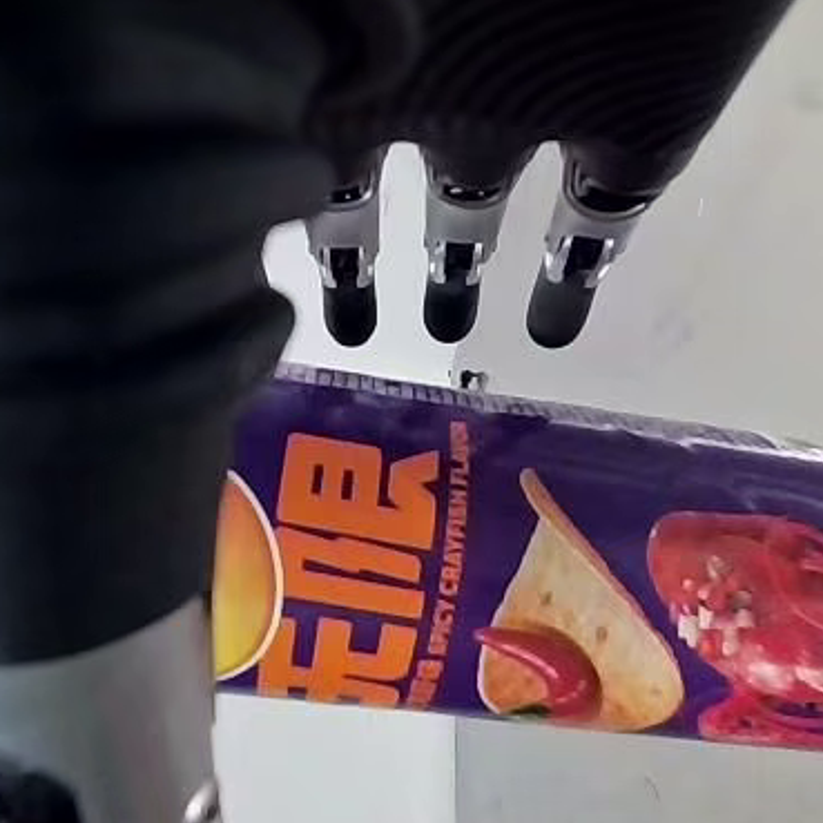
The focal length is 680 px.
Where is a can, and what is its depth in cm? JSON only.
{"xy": [440, 549], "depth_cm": 10.4}
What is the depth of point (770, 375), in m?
0.216
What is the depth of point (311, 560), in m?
0.102
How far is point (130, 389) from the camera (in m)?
0.050
